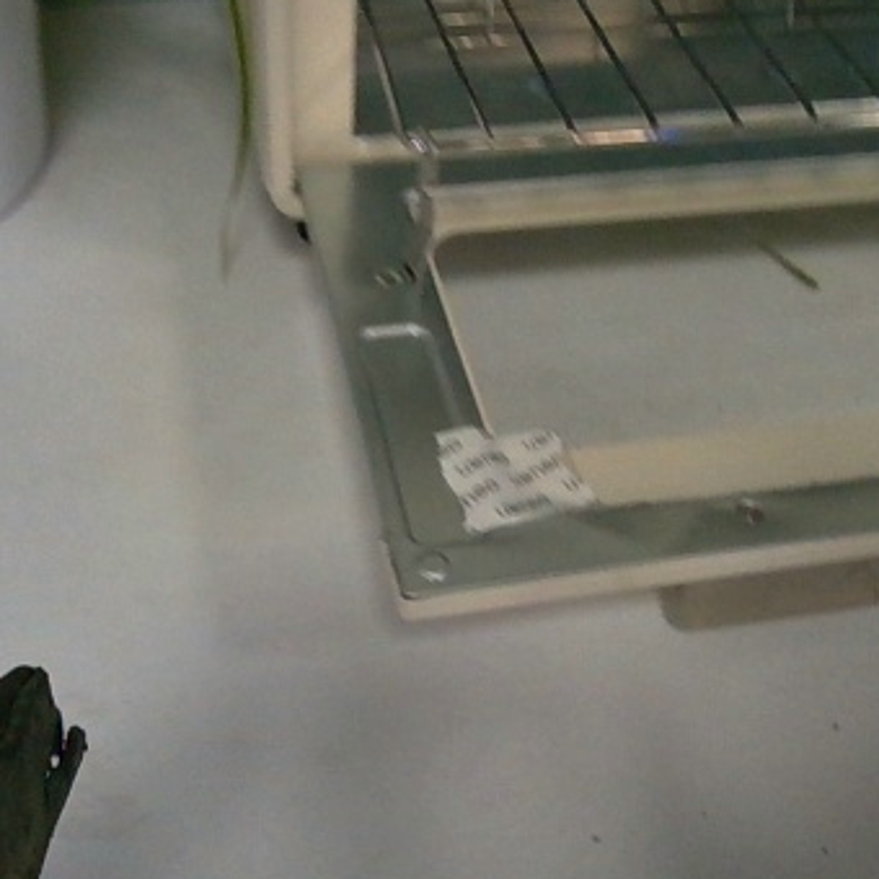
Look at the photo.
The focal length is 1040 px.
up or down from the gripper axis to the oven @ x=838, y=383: down
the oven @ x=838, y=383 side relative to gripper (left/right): right
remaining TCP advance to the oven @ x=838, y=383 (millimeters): 221
